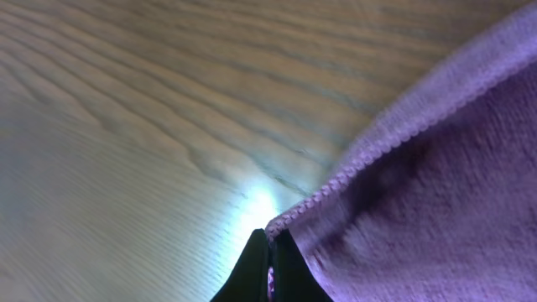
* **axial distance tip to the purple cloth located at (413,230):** 2cm
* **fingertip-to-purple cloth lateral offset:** right: 6cm
